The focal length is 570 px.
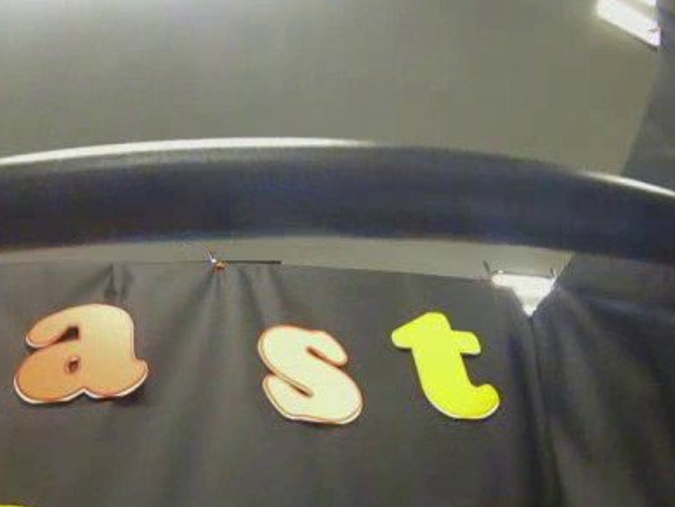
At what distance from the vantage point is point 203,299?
103.2cm

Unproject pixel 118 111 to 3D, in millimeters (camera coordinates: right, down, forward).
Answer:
(-821, -696, 2162)

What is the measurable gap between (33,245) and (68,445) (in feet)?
2.398

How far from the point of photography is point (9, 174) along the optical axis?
7.9cm

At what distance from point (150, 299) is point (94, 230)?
97.2 cm

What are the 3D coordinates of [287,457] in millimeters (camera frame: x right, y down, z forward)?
(-60, 319, 741)

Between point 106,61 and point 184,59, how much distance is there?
0.296 metres

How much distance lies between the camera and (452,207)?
0.100 meters

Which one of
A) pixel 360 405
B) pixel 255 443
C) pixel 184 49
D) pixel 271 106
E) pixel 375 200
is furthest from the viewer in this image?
pixel 271 106

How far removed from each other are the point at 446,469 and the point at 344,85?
6.177 feet

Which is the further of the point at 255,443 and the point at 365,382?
the point at 365,382

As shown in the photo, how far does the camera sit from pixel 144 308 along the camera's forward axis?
3.193 feet

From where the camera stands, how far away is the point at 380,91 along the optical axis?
2351 mm

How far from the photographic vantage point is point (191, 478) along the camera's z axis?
0.668m

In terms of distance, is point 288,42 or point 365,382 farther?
point 288,42

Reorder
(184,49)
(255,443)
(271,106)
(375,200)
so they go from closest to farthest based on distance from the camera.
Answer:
(375,200)
(255,443)
(184,49)
(271,106)

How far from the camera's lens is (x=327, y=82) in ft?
7.483

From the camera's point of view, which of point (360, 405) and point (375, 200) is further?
point (360, 405)

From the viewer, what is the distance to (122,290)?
3.292 feet

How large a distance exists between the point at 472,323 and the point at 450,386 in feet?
0.764

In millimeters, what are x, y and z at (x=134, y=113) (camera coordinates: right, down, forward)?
(-762, -683, 2185)

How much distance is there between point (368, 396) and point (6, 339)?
2.085 ft

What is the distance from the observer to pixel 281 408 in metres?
0.827
